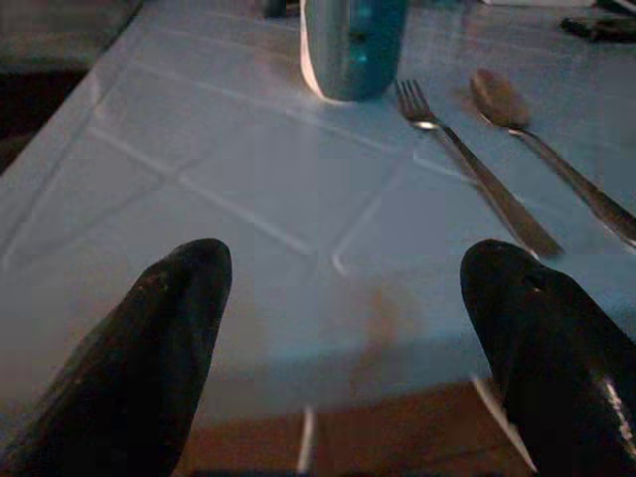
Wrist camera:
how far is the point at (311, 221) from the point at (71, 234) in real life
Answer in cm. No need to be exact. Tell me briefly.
The real-world distance between the point at (71, 234) and the point at (311, 221) is approximately 11 cm.
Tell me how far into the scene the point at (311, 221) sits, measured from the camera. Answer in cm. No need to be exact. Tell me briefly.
The range from the camera to the point at (311, 221) is 19 cm.
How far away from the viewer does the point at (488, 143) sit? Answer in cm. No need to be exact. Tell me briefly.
In camera coordinates, the point at (488, 143) has a depth of 26 cm.
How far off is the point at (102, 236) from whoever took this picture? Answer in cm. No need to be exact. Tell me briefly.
From where the picture was taken, the point at (102, 236) is about 18 cm away.
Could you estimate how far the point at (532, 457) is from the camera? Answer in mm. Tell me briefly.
The camera is separated from the point at (532, 457) by 72 mm.
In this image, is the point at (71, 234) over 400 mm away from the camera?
nope
